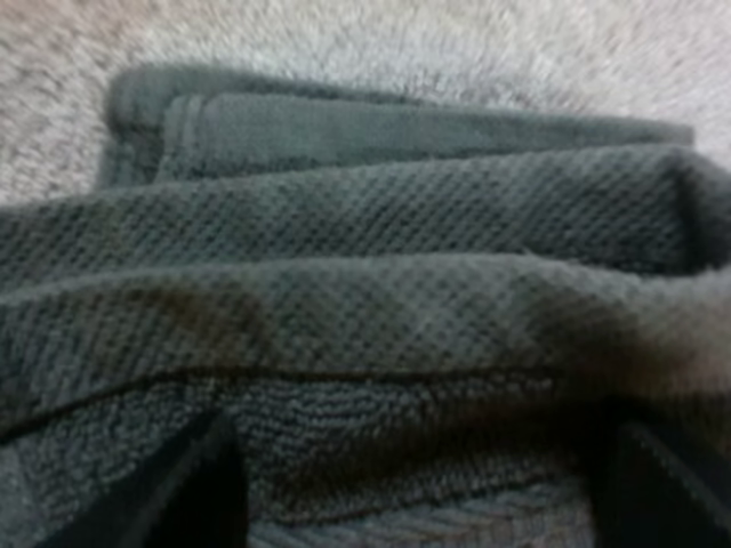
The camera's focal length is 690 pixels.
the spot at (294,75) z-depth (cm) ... 14.3
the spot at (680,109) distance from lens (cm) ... 14.7
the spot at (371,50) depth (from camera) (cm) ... 14.5
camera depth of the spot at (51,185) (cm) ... 13.5
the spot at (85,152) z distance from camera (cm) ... 13.6
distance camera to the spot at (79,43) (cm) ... 13.8
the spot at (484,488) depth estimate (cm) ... 10.3
